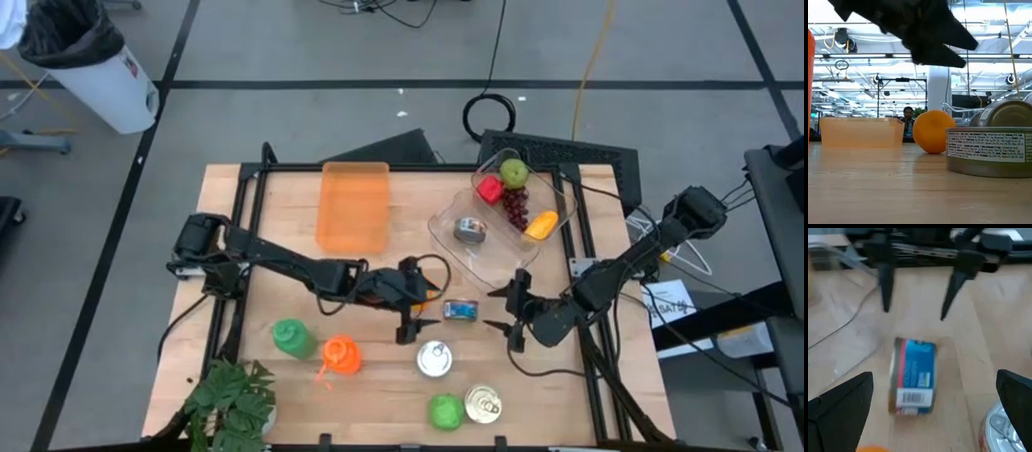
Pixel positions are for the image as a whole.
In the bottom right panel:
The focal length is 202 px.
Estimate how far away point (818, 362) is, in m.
0.28
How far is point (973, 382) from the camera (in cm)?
26.3
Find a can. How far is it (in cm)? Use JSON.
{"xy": [915, 375], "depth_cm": 18.6}
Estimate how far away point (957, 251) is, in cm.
22.0
